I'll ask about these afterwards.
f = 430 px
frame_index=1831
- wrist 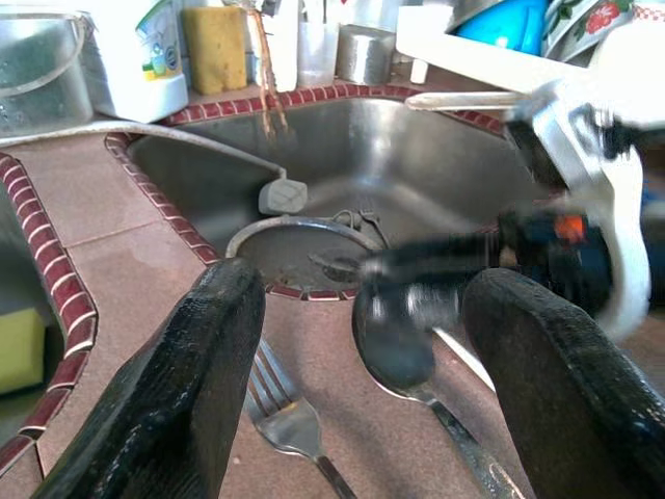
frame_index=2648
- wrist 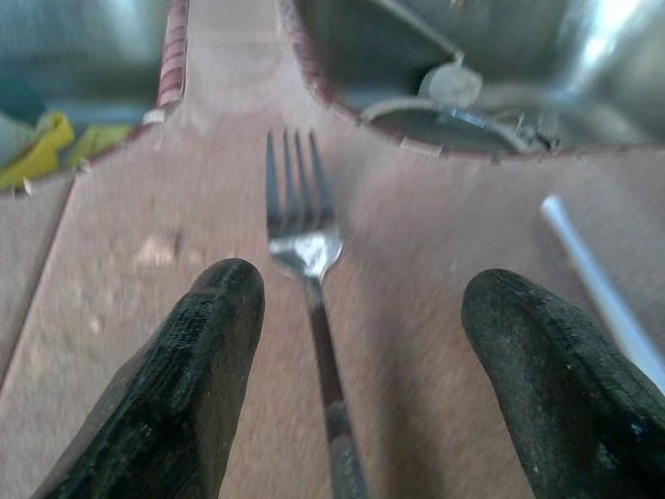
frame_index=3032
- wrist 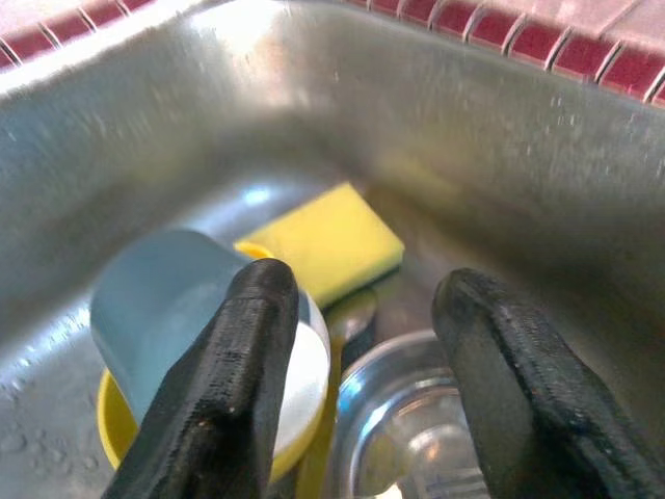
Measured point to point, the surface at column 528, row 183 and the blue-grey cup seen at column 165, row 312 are 7.1 inches apart.
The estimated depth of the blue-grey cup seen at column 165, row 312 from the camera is 6.0 inches.
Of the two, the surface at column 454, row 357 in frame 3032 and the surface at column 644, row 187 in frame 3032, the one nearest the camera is the surface at column 454, row 357 in frame 3032.
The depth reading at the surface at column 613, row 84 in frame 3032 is 6.4 inches.
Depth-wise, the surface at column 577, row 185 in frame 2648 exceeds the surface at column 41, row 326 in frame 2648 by 2.0 inches.
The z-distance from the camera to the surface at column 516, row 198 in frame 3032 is 8.8 inches.
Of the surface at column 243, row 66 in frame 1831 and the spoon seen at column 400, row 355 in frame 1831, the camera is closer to the spoon seen at column 400, row 355 in frame 1831.
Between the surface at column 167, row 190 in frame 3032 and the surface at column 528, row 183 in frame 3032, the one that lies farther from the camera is the surface at column 167, row 190 in frame 3032.
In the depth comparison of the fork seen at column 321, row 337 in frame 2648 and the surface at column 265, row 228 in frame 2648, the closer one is the fork seen at column 321, row 337 in frame 2648.
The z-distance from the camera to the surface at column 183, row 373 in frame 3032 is 2.4 inches.
